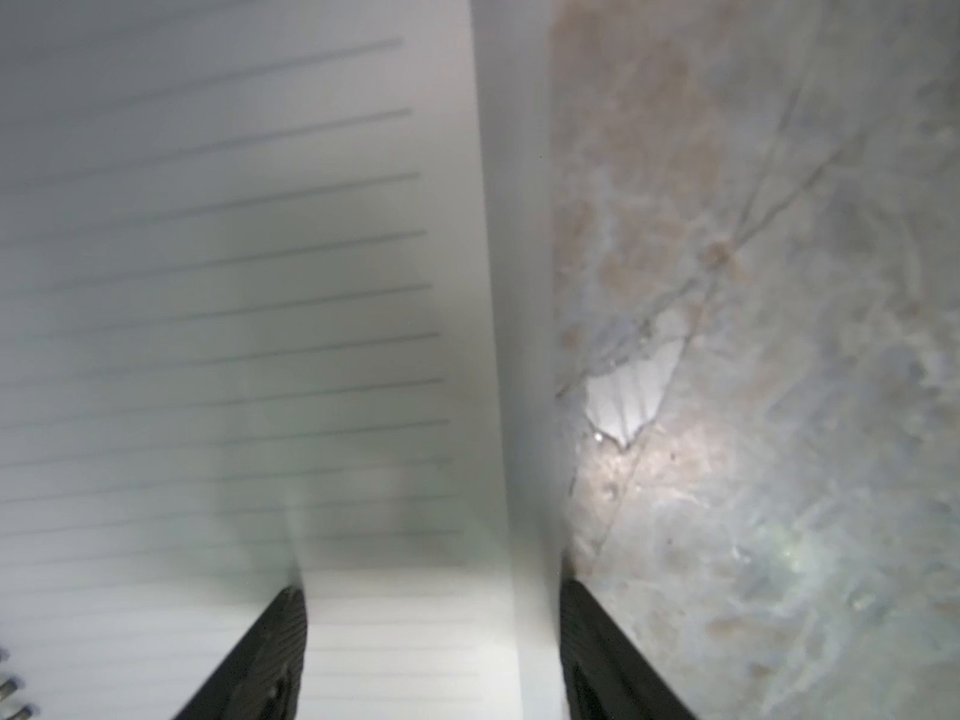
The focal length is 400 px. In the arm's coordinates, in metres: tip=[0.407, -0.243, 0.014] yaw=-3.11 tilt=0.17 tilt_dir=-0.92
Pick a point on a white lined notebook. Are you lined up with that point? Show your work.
White lined notebook: at (173, 312)
Where the gripper would land: (433, 574)
Error right in the image ≈ -0.051 m
Error up in the image ≈ 0.063 m
Image right, in the arm's axes = (cos(yaw), sin(yaw)) = (cos(-3.11), sin(-3.11)) = (-1.000, -0.032)
Image up, in the arm's axes = (-sin(yaw), cos(yaw)) = (0.032, -1.000)
Move = error right × image right + error up × image up = -0.051 × (-1.000, -0.032) + 0.063 × (0.032, -1.000) = (0.053, -0.061) m
Target = tip + move = (0.407, -0.243) + (0.053, -0.061) = (0.460, -0.304) m
Distance to move = √(0.053² + (-0.061)²) = 0.081 m
Lined up (within 0.02 m)? 0.081 ≥ 0.02, so no
